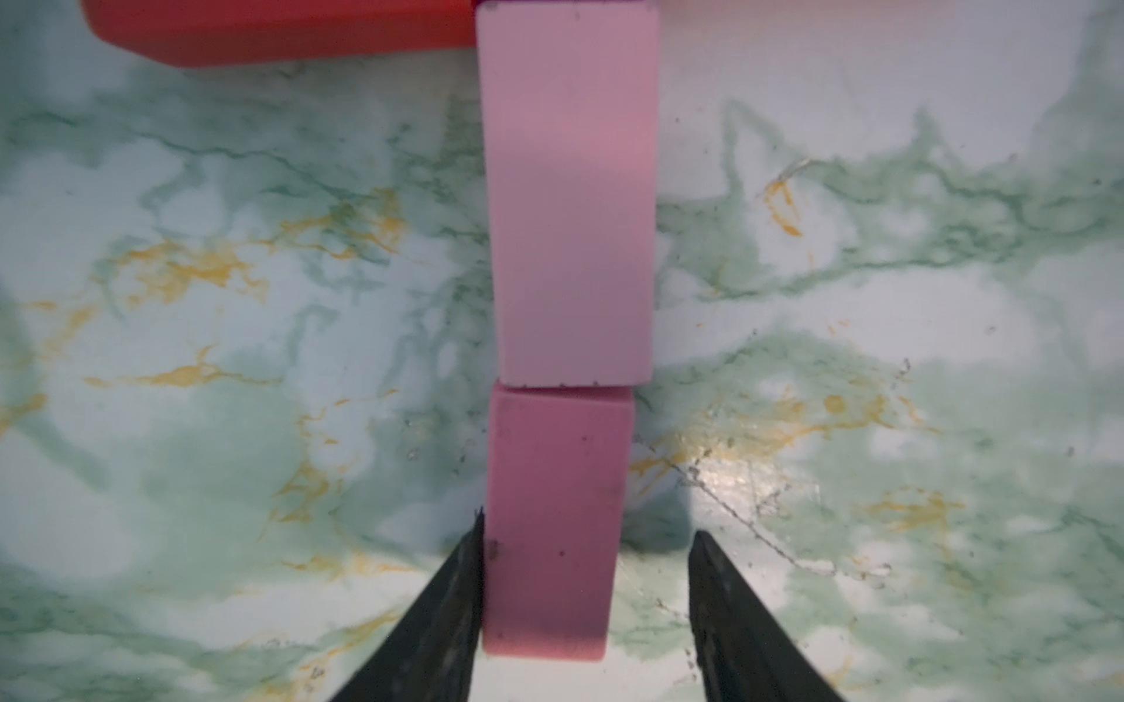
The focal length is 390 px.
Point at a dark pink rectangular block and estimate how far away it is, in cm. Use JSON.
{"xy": [557, 522], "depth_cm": 7.9}
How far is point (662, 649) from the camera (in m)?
0.109
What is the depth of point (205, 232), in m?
0.082
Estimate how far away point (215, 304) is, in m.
0.086
